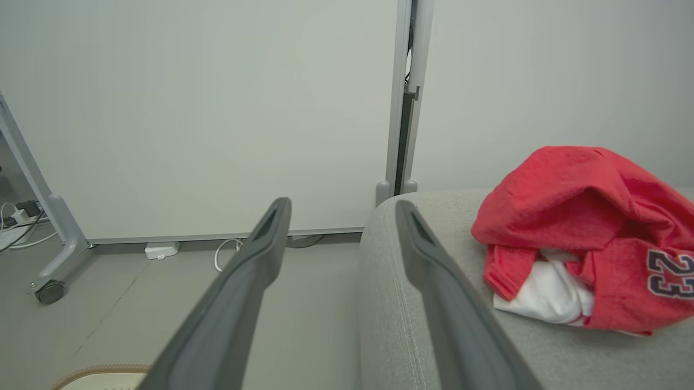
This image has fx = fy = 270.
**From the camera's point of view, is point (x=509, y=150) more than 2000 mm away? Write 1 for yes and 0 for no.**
0

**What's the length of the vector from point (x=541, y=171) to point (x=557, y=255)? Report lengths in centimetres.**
Estimated: 8.0 cm.

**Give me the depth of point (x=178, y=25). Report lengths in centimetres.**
It's roughly 54.1 cm from the lens.

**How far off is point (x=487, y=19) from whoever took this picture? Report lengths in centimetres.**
Roughly 56.6 cm.

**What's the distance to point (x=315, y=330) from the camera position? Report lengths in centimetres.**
I'd estimate 61.6 cm.

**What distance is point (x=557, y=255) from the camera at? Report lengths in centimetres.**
That's 23.6 cm.

